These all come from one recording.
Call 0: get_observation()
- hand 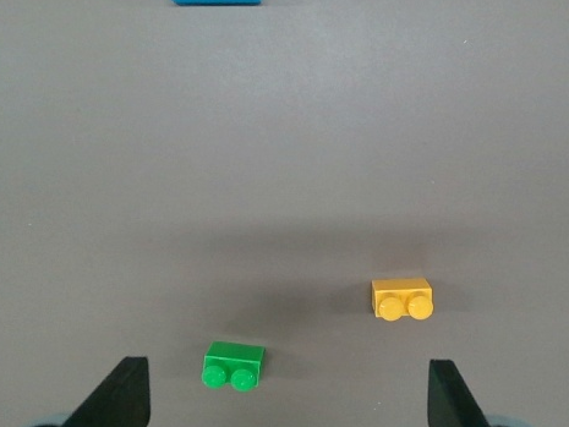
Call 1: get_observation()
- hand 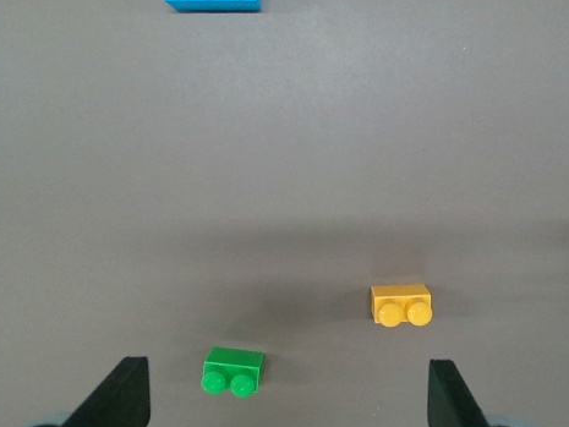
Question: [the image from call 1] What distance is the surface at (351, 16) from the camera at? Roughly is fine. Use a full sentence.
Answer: The surface at (351, 16) lies at roughly 500 mm from the camera.

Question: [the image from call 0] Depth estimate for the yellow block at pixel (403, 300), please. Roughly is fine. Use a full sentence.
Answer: The distance from the camera to the yellow block at pixel (403, 300) is 513 mm.

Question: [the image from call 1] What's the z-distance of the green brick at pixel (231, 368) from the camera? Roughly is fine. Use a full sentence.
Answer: The green brick at pixel (231, 368) lies at roughly 543 mm from the camera.

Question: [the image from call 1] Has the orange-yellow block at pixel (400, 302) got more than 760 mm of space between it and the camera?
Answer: No

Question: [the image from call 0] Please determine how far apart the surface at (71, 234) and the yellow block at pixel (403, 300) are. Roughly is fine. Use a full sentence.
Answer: The direct distance between the surface at (71, 234) and the yellow block at pixel (403, 300) works out to 386 mm.

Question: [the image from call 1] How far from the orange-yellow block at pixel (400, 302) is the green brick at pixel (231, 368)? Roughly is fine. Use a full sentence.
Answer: In the real scene, the green brick at pixel (231, 368) and the orange-yellow block at pixel (400, 302) are separated by 202 mm, point to point.

